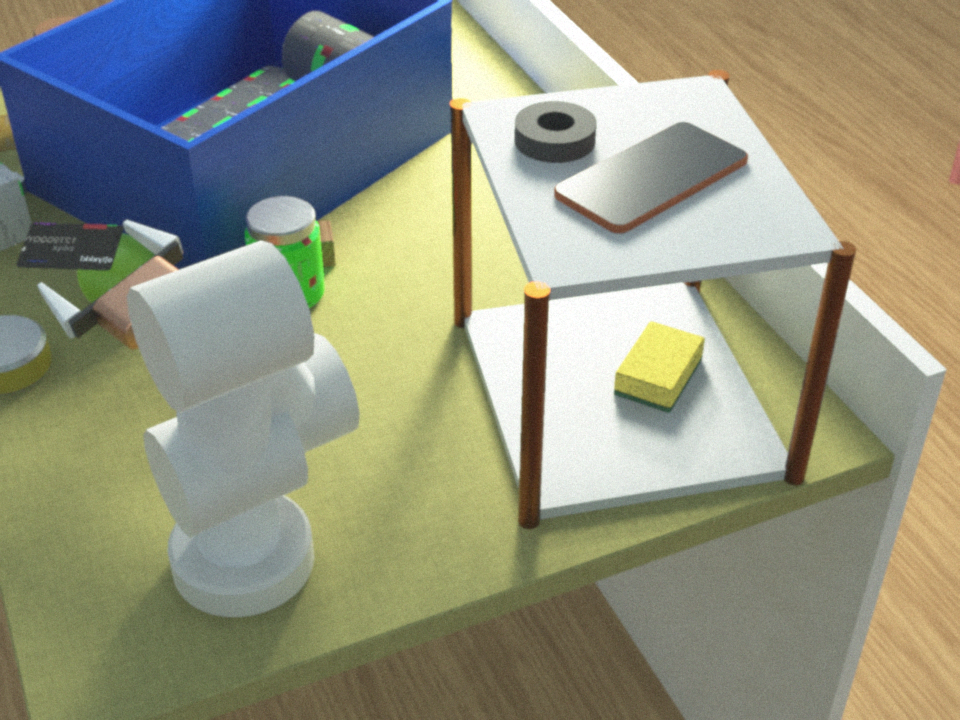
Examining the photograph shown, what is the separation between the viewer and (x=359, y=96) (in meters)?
1.454

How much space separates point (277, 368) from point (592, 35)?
2.600 metres

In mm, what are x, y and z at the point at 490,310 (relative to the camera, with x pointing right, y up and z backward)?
(10, 49, -1344)

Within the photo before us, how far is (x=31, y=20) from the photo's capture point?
339.5 centimetres

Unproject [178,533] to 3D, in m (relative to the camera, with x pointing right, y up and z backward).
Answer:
(-0.244, -0.140, -1.088)

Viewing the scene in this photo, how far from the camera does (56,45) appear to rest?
1.466 metres

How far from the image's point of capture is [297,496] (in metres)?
1.167

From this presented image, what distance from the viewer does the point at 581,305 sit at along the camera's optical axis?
1.350 metres

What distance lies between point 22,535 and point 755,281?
732mm

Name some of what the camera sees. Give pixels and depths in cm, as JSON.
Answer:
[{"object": "phone", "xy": [650, 177], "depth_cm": 108.1}]

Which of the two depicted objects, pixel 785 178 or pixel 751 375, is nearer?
pixel 785 178

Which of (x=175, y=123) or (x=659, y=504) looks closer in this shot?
(x=659, y=504)

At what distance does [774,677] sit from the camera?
154.6 centimetres

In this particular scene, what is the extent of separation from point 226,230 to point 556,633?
858 millimetres

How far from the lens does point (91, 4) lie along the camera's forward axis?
346.3cm

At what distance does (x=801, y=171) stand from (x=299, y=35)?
62.79 inches

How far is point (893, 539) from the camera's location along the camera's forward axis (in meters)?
1.276

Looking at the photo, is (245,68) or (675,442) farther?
(245,68)
